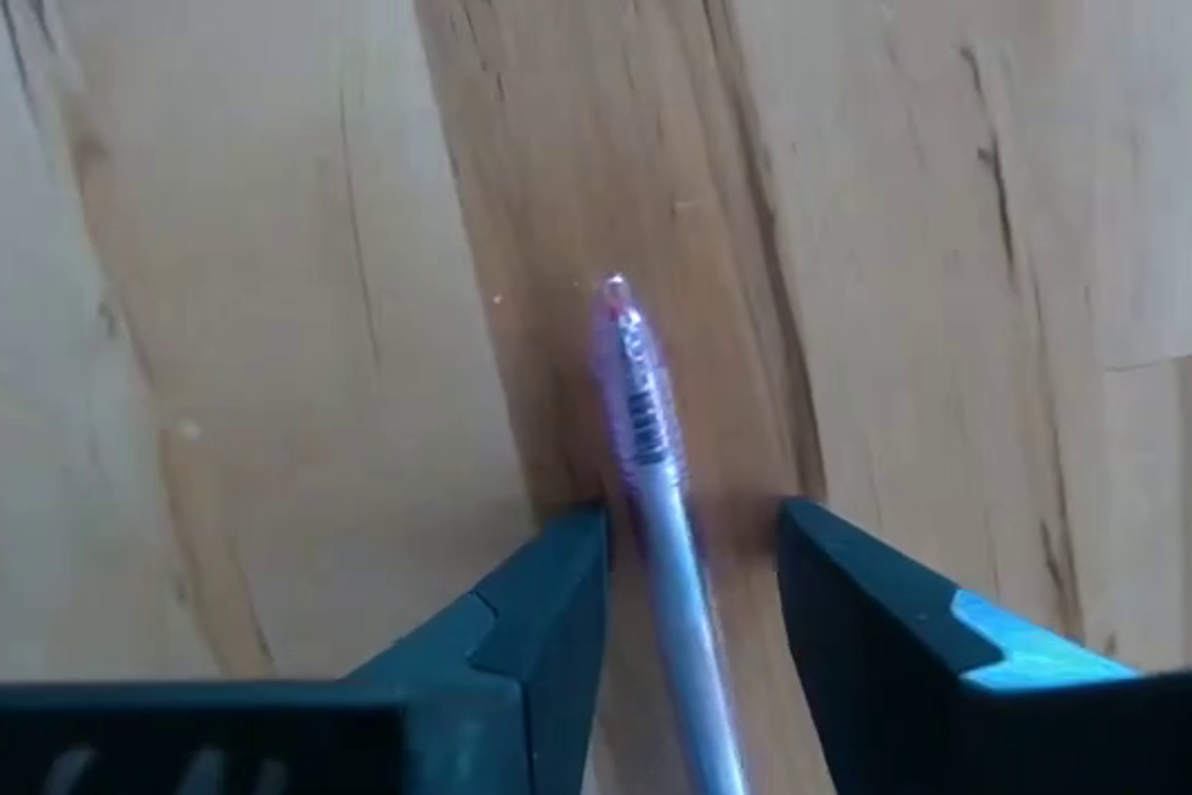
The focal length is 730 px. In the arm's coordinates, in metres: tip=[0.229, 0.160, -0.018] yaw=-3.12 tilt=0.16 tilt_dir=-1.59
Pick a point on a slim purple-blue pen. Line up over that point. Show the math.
Slim purple-blue pen: pixel (646, 436)
Where the gripper would land: (699, 526)
Offset right in the picture ≈ -0.008 m
Offset up in the picture ≈ 0.016 m
Picture right, in the arm's axes = (cos(yaw), sin(yaw)) = (cos(-3.12), sin(-3.12)) = (-1.000, -0.022)
Picture up, in the arm's axes = (-sin(yaw), cos(yaw)) = (0.022, -1.000)
Move = offset right × picture right + offset up × picture up = -0.008 × (-1.000, -0.022) + 0.016 × (0.022, -1.000) = (0.008, -0.016) m
Goal = tip + move = (0.229, 0.160) + (0.008, -0.016) = (0.237, 0.144) m
Length of the move = √(0.008² + (-0.016)²) = 0.018 m
Lined up before moving (within 0.02 m)? 0.018 < 0.02, so yes
